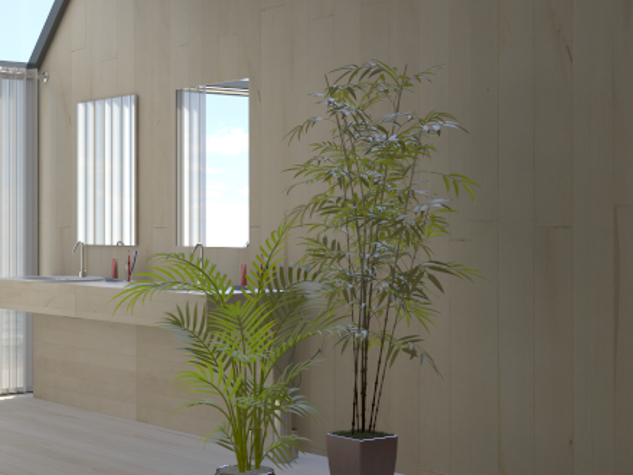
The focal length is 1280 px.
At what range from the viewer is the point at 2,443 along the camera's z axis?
6286 millimetres

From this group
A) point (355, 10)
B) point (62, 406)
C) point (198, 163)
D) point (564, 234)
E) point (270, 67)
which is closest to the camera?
point (564, 234)

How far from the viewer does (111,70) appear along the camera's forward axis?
7513mm

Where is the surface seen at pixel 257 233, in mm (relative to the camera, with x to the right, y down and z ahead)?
(-301, -22, 6473)

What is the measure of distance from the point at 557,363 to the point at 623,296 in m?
0.40

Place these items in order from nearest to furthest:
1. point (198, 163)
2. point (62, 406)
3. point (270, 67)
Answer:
point (270, 67) → point (198, 163) → point (62, 406)

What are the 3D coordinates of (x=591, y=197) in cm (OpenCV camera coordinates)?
(103, -15, 495)

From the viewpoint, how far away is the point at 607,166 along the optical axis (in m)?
4.90

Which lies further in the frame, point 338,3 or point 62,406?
point 62,406

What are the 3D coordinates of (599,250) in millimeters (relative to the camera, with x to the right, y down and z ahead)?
(1051, 48, 4928)

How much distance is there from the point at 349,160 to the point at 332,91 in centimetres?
35

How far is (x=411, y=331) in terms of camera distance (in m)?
5.66

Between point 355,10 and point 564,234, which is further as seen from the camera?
point 355,10

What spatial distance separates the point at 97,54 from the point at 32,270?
4.85 ft

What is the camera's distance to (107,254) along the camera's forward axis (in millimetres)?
7561

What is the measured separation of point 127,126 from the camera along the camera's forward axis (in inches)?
289

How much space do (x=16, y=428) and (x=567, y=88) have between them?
350 centimetres

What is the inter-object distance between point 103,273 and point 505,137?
3162mm

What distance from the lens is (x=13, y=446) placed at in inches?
244

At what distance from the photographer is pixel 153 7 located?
7173mm

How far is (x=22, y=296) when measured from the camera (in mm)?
7273

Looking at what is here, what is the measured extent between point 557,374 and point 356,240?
37.9 inches

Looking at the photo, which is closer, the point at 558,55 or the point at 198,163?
the point at 558,55
